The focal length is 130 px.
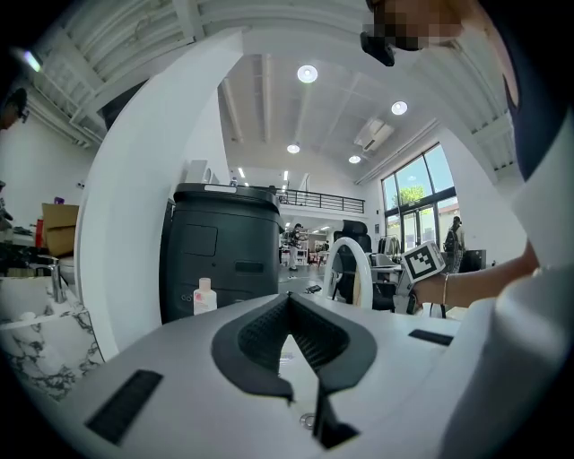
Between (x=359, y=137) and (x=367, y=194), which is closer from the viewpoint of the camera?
(x=359, y=137)

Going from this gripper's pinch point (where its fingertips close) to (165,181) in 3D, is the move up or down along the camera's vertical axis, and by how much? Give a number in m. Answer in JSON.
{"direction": "up", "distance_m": 0.243}

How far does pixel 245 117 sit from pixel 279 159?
2.209 metres

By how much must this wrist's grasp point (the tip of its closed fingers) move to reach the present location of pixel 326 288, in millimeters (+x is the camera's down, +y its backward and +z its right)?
(102, -226, 97)

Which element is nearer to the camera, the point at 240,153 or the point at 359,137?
the point at 359,137

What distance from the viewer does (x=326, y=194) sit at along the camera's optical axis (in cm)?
592.9

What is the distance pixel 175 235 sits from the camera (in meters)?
0.487

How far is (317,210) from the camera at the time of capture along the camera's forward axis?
18.805 feet

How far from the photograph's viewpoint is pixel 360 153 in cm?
503.6

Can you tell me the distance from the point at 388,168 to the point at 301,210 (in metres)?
3.985

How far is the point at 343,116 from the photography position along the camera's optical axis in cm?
371.6

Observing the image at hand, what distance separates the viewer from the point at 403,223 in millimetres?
4277

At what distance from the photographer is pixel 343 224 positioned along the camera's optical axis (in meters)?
1.350

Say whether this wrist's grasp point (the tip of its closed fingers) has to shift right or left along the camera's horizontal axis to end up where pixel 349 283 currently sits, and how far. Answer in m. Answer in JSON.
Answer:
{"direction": "right", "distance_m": 0.554}

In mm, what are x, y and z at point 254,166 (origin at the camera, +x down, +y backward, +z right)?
(-2791, -5530, -1445)

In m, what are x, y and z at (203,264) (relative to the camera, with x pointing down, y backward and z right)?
(0.143, -0.488, -0.340)

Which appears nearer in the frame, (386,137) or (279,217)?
(279,217)

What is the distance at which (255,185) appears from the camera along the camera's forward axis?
6.095m

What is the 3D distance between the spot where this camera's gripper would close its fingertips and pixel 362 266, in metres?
0.111

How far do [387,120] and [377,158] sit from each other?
63.88 inches

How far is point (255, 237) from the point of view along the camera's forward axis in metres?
0.563

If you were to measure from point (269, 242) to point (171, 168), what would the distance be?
52.9 centimetres

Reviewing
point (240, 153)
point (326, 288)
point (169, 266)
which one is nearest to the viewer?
point (326, 288)

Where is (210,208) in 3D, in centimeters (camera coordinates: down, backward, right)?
(-9.1, -52.7, -32.7)

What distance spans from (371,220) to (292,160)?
4.474 metres

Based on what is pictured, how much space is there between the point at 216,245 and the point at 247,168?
6.166m

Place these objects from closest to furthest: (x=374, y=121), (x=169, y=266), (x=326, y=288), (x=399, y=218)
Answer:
(x=326, y=288), (x=169, y=266), (x=374, y=121), (x=399, y=218)
